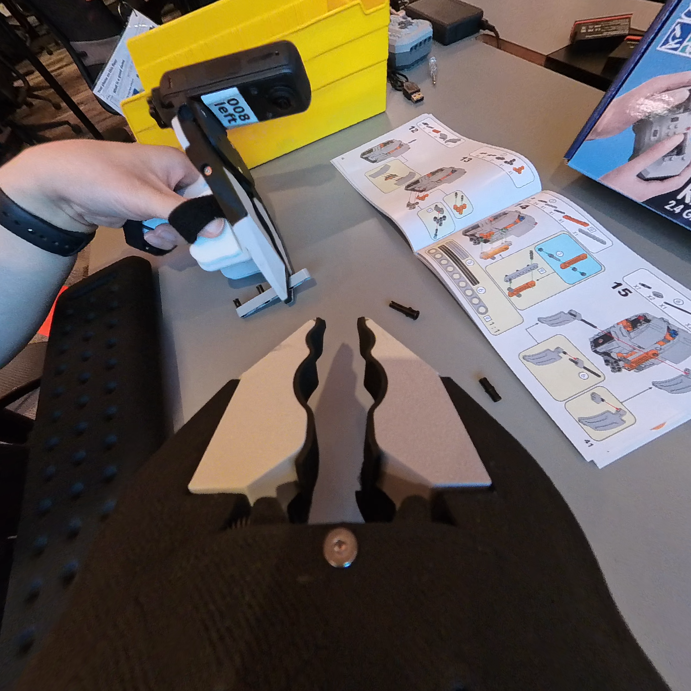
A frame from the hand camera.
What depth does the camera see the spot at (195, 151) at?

199 mm

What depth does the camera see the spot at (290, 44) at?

206 mm

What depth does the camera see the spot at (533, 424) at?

170 mm

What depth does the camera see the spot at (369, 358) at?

105 mm

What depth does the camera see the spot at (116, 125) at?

2373 mm

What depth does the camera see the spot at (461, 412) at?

82 mm

